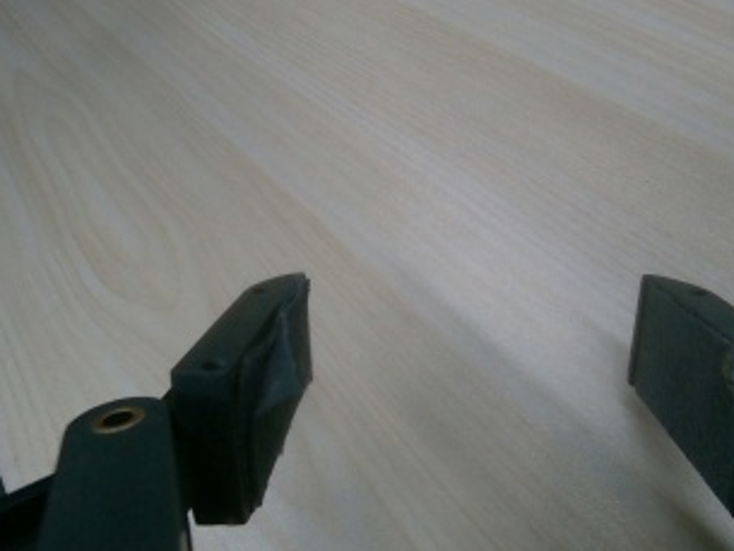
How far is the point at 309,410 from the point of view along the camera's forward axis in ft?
0.44

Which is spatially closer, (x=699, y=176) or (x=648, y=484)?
(x=648, y=484)

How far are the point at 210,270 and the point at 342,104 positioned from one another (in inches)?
2.76

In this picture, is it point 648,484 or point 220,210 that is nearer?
point 648,484

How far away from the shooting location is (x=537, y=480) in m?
0.11

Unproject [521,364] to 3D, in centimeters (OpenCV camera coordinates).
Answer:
(3.6, 2.1, 12.0)

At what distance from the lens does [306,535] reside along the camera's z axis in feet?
0.39

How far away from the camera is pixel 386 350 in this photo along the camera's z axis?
13.3cm

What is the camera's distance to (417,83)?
17.1 centimetres

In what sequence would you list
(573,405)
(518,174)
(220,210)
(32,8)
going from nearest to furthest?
(573,405) → (518,174) → (220,210) → (32,8)

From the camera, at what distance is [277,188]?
6.75 inches

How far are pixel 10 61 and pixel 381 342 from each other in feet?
0.82

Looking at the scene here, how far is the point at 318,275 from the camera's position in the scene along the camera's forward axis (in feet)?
0.49

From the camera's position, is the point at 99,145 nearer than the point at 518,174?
No

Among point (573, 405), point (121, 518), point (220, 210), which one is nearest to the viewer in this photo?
point (121, 518)

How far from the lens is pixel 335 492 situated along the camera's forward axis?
12.2 centimetres

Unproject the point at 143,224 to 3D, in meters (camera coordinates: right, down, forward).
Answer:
(-0.074, -0.017, 0.185)

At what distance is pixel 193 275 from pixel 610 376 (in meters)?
0.12

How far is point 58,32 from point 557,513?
29.8 centimetres

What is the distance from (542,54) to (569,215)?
0.06 metres

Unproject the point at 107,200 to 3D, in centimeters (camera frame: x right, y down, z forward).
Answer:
(-9.2, -2.7, 19.7)

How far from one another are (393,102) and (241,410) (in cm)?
12.8

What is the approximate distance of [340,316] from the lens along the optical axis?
14.2 cm
